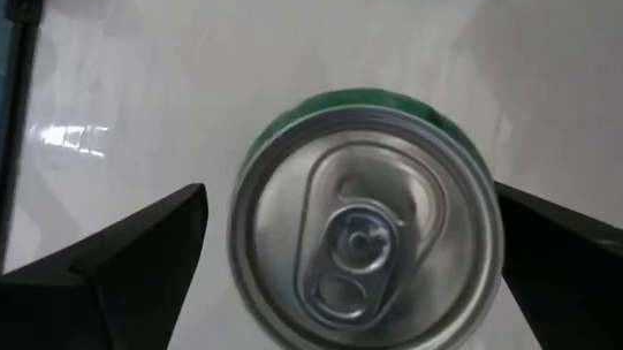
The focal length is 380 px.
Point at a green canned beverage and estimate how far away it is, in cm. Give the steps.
Pixel: (367, 236)
Edge pixels: (229, 220), (500, 217)
Apparent span = √((500 − 229)² + (220 − 217)²) = 271 px
Real span ≈ 5.7 cm
Depth = focal length × real span ÷ apparent span = 380 × 5.7 ÷ 271 = 8.0 cm
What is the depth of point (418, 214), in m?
0.08
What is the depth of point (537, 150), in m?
0.19
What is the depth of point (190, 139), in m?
0.21
